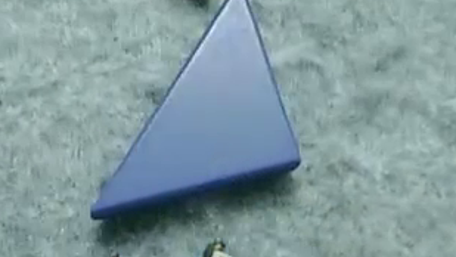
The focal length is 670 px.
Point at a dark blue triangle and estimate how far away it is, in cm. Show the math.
Pixel: (216, 117)
Endpoints: (163, 100), (275, 174)
Size in pixels = sqrt((275 - 163)^2 + (174 - 100)^2) = 134 px
Physical size ≈ 2.9 cm
Depth = focal length * physical size / size in pixels = 670 * 2.9 / 134 = 14.5 cm
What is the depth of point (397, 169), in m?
0.150
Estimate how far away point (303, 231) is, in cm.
14.8
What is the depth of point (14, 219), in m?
0.153
